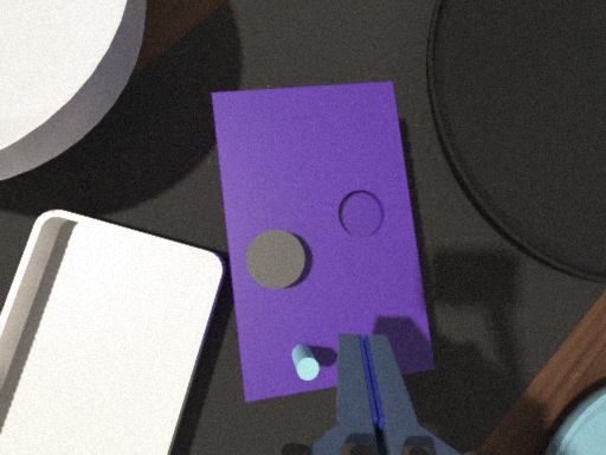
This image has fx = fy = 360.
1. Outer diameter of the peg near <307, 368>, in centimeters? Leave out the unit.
0.9
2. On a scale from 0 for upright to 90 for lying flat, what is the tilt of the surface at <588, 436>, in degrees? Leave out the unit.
90
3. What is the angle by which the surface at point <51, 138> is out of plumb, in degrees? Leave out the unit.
5
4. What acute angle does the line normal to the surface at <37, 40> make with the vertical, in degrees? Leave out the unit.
0
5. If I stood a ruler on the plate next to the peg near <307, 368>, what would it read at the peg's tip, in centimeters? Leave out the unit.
2.3
